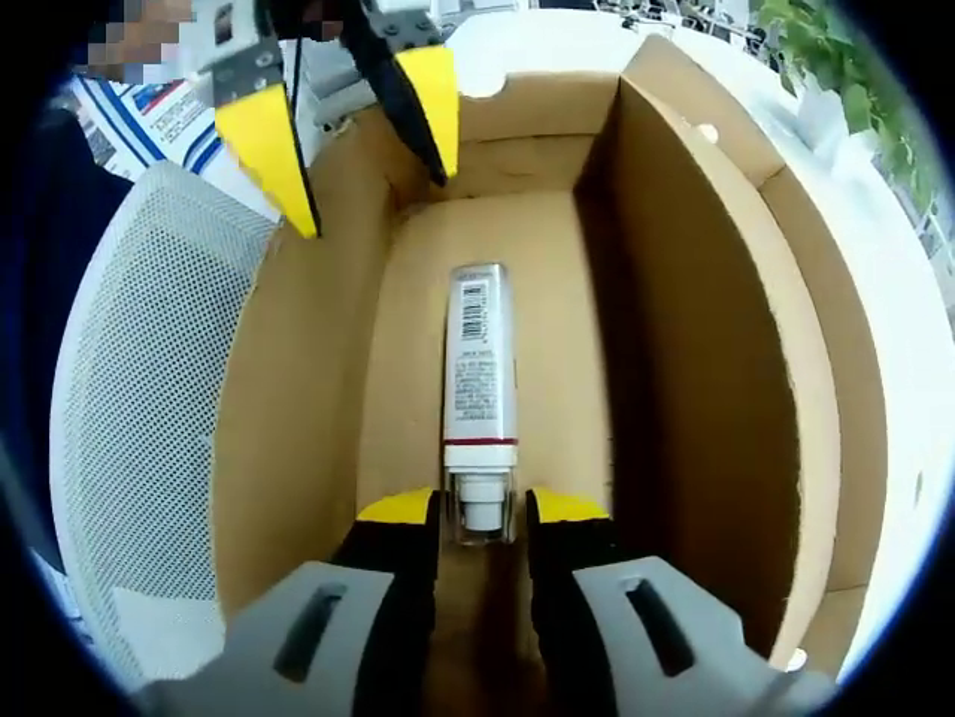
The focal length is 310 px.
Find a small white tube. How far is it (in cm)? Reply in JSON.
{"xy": [479, 359], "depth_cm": 13.0}
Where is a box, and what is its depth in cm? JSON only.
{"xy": [691, 336], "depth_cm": 9.5}
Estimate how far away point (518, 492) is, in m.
0.129
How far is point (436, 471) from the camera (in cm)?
14.0
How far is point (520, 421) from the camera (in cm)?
14.0
